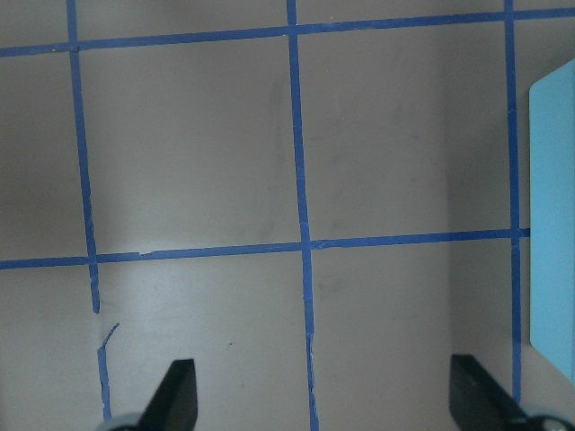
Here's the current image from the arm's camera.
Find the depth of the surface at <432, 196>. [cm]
47.1

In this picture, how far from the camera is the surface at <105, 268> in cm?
48.2

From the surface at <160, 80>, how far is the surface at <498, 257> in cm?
43.2

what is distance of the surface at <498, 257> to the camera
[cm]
47.6

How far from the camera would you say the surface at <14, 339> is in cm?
49.1

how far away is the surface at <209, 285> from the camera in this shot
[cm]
48.3

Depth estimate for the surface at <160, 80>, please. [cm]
46.3

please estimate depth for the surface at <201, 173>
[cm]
47.1

